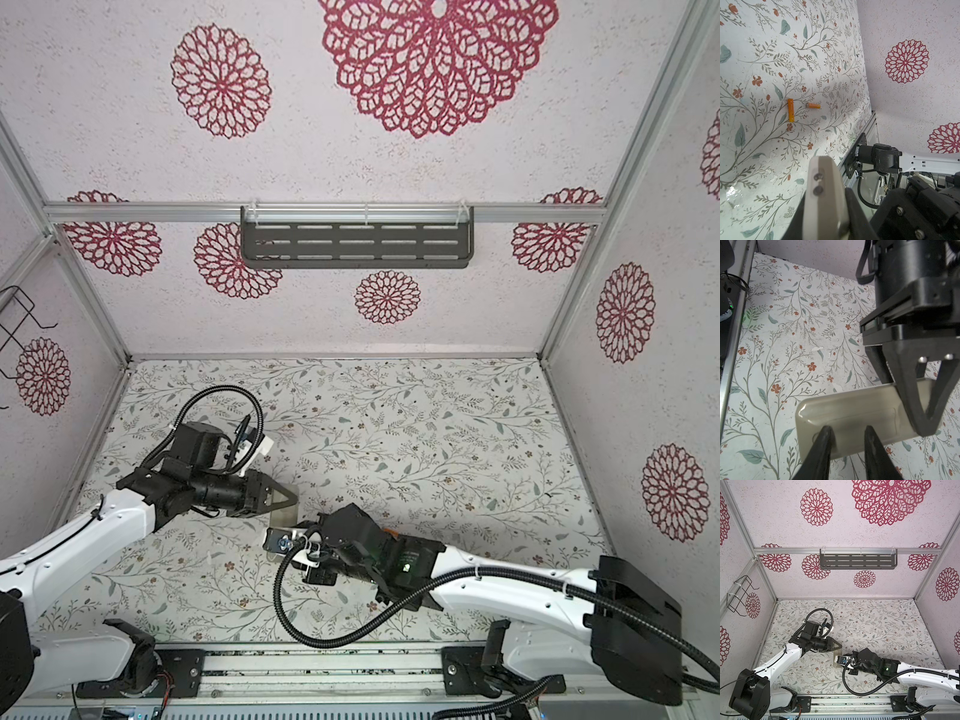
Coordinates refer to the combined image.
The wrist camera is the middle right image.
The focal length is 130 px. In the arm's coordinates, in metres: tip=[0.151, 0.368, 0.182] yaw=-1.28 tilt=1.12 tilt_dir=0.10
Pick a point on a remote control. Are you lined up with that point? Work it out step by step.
Remote control: pixel (854, 412)
Spot straight below the gripper: (843, 434)
Offset right in the picture ~ 0.007 m
Offset up in the picture ~ 0.014 m
Picture right, in the arm's axes = (cos(yaw), sin(yaw)) = (cos(-1.28), sin(-1.28)) = (0.287, -0.958)
Picture up, in the arm's axes = (-sin(yaw), cos(yaw)) = (0.958, 0.287)
Move = offset right * picture right + offset up * picture up = 0.007 * (0.287, -0.958) + 0.014 * (0.958, 0.287) = (0.015, -0.003) m
Target = tip + move = (0.151, 0.368) + (0.015, -0.003) = (0.166, 0.365) m
Length of the move = sqrt(0.015**2 + (-0.003)**2) = 0.015 m
Lined up (within 0.02 m)? 0.015 < 0.02, so yes
